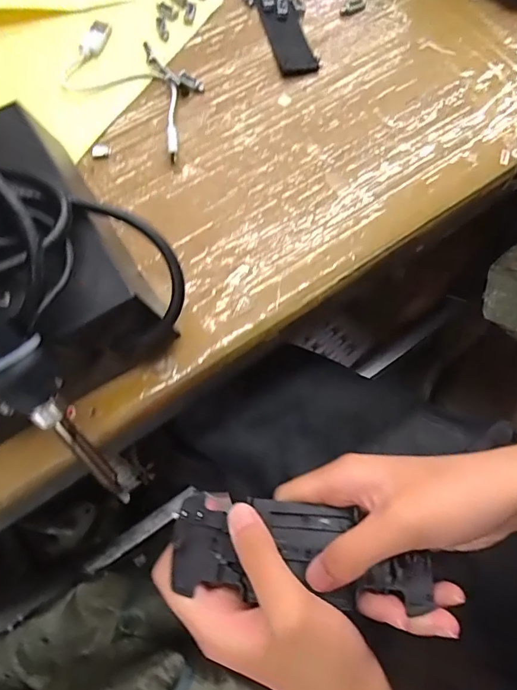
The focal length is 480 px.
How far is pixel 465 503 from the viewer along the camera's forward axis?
21.8cm

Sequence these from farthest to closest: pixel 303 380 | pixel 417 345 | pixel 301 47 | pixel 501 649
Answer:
pixel 417 345 > pixel 303 380 > pixel 301 47 > pixel 501 649

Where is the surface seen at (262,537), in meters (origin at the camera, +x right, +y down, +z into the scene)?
(0.002, 0.092, 0.229)

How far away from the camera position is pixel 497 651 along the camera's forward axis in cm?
27.2

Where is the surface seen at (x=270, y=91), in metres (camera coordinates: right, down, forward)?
(0.008, -0.162, 0.302)

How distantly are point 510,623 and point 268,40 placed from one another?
39.7 centimetres

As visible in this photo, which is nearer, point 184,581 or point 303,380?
point 184,581

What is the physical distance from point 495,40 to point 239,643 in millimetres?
394

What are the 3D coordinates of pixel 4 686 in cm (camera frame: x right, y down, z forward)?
(-36.0, 48.4, 68.4)

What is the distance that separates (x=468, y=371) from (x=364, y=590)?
2.210 ft

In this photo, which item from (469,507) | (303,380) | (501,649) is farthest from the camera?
(303,380)

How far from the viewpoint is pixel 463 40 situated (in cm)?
32.1

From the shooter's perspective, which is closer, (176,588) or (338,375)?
(176,588)

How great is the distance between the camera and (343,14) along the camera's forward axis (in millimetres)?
324

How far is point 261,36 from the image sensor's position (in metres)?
0.320

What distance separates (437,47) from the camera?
1.042 feet

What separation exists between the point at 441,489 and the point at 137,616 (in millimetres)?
604

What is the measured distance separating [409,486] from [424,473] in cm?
1.2

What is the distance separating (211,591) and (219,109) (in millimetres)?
278

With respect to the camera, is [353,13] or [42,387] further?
[353,13]

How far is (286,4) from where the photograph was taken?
0.323 meters

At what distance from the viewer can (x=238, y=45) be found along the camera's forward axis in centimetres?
31.9

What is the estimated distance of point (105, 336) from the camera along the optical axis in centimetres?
21.0
